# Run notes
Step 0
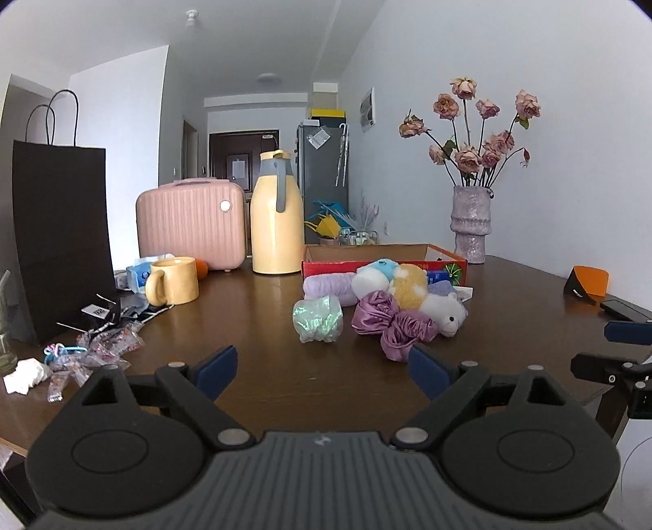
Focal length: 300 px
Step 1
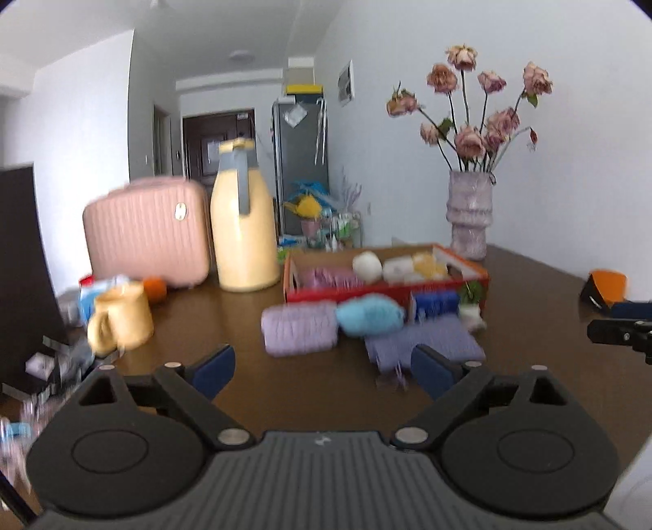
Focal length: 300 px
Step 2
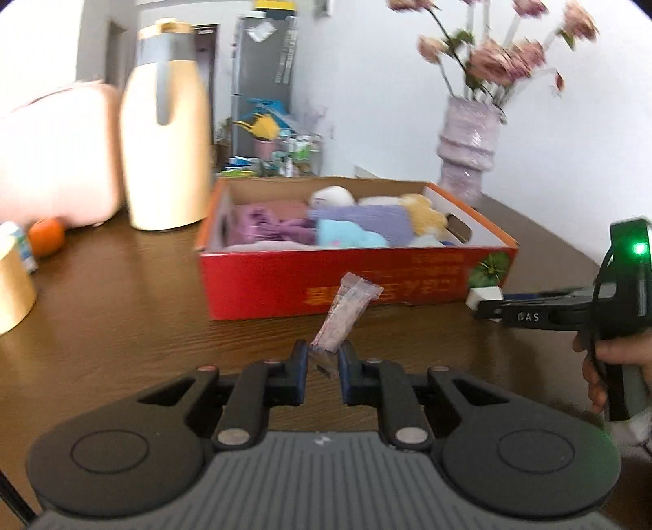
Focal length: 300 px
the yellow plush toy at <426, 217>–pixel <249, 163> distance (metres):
2.611
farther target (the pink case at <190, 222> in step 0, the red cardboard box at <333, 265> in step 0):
pink case
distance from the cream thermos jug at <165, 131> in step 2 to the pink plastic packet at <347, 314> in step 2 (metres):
0.350
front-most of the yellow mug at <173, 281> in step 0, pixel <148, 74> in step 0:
yellow mug at <173, 281> in step 0
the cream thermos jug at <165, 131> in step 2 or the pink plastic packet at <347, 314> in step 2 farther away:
cream thermos jug
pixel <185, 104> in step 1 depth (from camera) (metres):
3.922
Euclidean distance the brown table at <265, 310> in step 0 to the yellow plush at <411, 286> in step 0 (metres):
0.244
